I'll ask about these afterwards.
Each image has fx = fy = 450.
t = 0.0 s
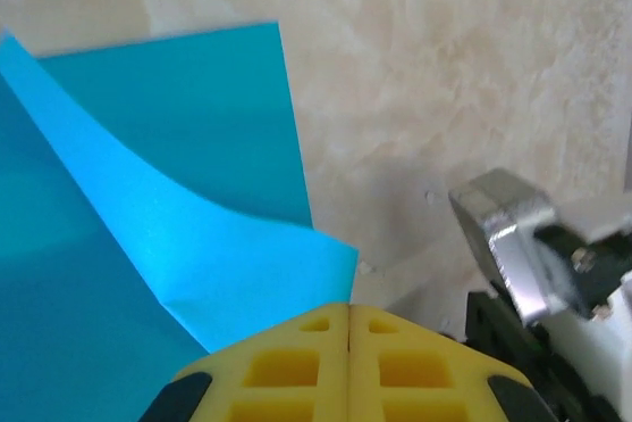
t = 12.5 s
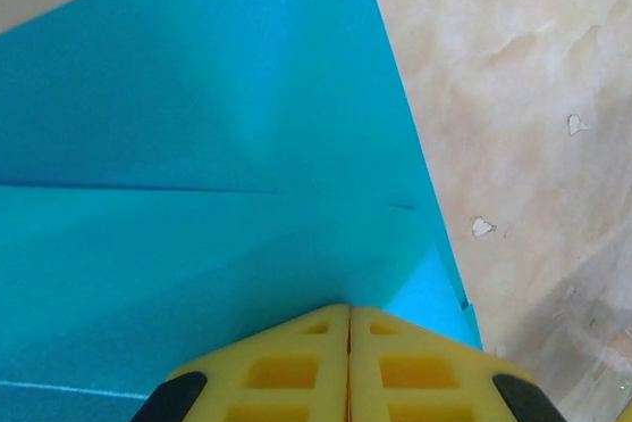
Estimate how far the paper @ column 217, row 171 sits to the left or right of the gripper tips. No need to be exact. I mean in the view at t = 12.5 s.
left 2 cm
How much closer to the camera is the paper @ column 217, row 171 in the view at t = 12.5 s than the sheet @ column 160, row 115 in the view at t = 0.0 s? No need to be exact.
4 cm
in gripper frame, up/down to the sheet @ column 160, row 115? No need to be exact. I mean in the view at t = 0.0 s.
up 3 cm
